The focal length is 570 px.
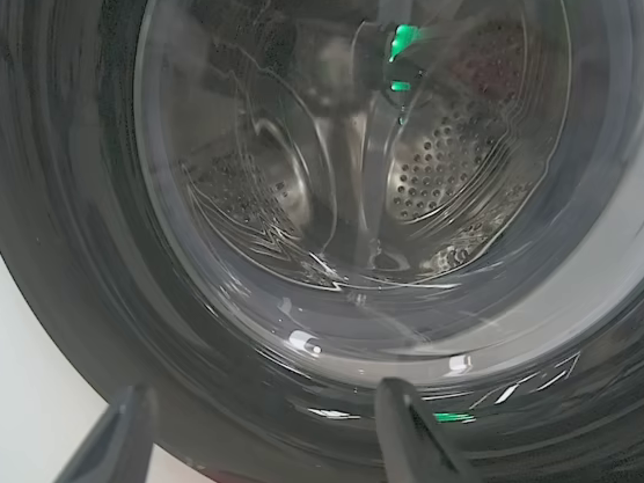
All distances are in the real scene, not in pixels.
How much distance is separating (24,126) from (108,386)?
0.162 meters

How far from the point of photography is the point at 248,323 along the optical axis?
0.375 meters

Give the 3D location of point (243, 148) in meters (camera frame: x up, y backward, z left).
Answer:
(0.057, -0.362, 0.049)

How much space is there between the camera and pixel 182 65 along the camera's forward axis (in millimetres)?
324

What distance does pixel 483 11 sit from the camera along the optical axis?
34.0cm

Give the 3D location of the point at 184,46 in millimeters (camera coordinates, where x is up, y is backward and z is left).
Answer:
(106, -320, 75)

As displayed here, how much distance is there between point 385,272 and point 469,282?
0.198ft

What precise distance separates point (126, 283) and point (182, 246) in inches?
1.69

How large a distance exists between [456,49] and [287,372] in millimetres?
222

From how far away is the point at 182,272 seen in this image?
1.167 feet

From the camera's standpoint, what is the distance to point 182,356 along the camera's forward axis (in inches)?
13.93

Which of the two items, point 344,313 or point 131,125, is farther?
point 344,313

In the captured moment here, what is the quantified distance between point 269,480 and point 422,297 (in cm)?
16.6

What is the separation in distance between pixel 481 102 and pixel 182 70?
0.179 metres

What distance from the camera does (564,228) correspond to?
39.1cm

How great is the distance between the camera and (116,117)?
0.314 m

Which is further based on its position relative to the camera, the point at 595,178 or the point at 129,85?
the point at 595,178

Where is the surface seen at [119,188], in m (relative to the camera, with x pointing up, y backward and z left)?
(0.030, -0.326, 0.116)

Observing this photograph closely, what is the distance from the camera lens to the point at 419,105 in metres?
0.366

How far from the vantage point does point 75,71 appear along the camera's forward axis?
292 mm
